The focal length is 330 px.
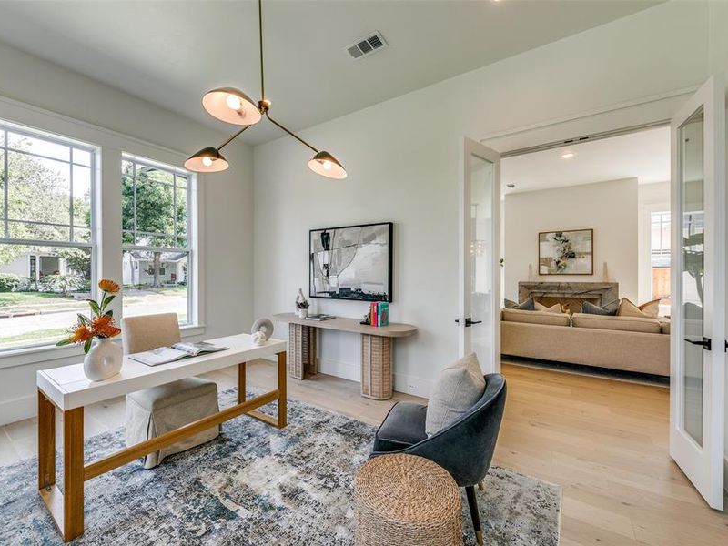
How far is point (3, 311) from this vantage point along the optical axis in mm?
2767

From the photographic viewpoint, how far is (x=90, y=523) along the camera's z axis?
5.39 ft

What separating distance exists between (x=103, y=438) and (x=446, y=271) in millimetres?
3311

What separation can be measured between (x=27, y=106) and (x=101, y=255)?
1430 millimetres

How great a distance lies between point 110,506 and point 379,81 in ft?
13.1

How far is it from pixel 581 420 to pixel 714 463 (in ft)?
3.70

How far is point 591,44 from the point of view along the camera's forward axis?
2718 mm

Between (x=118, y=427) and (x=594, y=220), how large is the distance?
8266 mm

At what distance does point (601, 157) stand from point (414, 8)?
451cm

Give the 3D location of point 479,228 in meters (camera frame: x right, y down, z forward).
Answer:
(1.02, -0.39, 2.99)

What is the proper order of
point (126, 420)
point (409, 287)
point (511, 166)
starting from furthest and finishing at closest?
1. point (511, 166)
2. point (409, 287)
3. point (126, 420)

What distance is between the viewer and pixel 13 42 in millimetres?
2671

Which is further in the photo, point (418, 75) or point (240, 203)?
point (240, 203)

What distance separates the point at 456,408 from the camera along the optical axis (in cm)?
167

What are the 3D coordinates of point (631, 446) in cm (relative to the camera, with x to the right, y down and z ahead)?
(202, 132, 261)

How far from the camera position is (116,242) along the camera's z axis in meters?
3.42

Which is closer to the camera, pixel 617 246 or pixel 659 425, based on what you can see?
pixel 659 425

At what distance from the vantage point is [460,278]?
270 cm

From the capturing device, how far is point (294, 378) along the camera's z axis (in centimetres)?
410

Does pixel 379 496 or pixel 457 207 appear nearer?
pixel 379 496

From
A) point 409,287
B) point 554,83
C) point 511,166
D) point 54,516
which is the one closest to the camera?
point 54,516

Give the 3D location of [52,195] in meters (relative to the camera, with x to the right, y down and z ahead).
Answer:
(-3.03, -0.75, 3.04)

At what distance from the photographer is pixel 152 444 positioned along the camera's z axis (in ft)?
6.25
